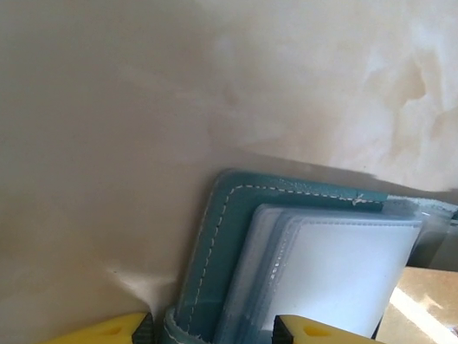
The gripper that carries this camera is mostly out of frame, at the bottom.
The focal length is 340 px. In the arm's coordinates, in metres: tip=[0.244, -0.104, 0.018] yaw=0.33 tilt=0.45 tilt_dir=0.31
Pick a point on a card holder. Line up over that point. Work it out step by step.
Card holder: at (199, 246)
Spot straight below the gripper: (213, 330)
Error right in the picture ≈ -0.002 m
Error up in the picture ≈ 0.027 m
Picture right, in the arm's axes = (cos(yaw), sin(yaw)) = (cos(0.33), sin(0.33)) = (0.946, 0.324)
Picture up, in the arm's axes = (-sin(yaw), cos(yaw)) = (-0.324, 0.946)
Move = error right × picture right + error up × picture up = -0.002 × (0.946, 0.324) + 0.027 × (-0.324, 0.946) = (-0.011, 0.025) m
Target = tip + move = (0.244, -0.104) + (-0.011, 0.025) = (0.233, -0.079) m
Length of the move = √((-0.011)² + 0.025²) = 0.027 m
Lined up before moving (within 0.02 m)? 0.027 ≥ 0.02, so no
